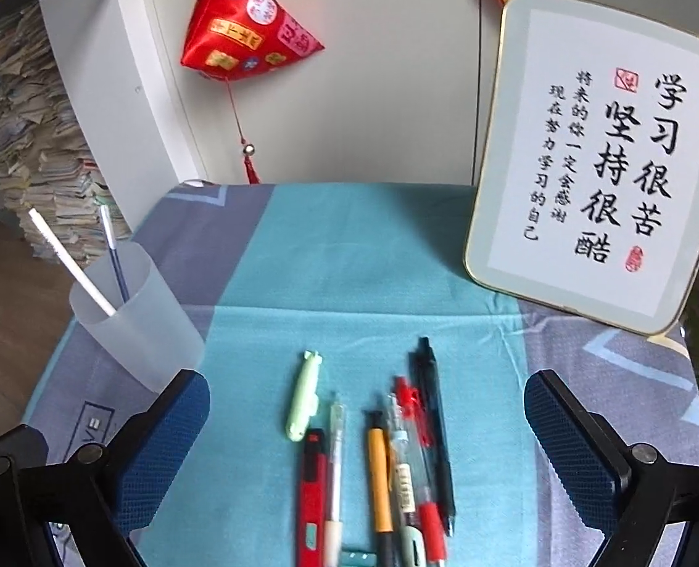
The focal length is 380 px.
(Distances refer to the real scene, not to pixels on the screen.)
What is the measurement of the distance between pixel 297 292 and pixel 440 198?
184 mm

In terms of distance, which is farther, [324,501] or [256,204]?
[256,204]

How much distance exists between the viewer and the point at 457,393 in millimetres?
247

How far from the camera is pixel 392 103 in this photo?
542mm

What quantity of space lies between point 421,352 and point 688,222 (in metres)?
0.232

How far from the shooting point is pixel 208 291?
1.110ft

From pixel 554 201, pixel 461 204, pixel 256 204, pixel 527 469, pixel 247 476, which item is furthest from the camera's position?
pixel 256 204

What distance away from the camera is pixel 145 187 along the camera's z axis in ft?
2.324

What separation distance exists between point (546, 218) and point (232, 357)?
10.48 inches

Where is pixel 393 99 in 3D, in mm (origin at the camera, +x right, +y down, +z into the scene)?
(66, -283, 535)

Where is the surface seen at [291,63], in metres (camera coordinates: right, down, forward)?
(-0.091, -0.327, 0.497)

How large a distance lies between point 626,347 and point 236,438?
0.303 metres

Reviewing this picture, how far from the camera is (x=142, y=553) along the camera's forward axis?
18.2 cm

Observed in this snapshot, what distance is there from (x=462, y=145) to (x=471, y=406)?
1.517 feet

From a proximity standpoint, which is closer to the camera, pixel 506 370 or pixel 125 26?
pixel 506 370

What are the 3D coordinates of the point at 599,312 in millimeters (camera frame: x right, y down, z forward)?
(199, 26, 256)

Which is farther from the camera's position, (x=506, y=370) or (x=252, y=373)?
(x=252, y=373)

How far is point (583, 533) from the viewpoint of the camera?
0.163 m

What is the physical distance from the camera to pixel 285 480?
0.220 metres

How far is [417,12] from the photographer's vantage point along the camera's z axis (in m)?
0.421

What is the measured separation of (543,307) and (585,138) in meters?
0.138

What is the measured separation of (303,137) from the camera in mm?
621

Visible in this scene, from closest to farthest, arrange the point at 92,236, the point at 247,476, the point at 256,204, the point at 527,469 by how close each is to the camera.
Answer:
the point at 527,469, the point at 247,476, the point at 256,204, the point at 92,236
